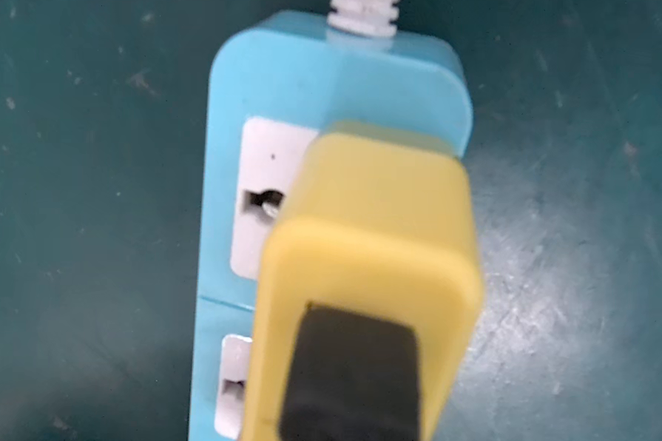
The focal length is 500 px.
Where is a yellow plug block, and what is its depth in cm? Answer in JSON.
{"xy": [370, 248], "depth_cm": 6.5}
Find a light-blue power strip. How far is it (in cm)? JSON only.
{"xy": [305, 75], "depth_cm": 8.8}
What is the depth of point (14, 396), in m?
0.207
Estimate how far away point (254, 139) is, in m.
0.094
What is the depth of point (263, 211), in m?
0.102
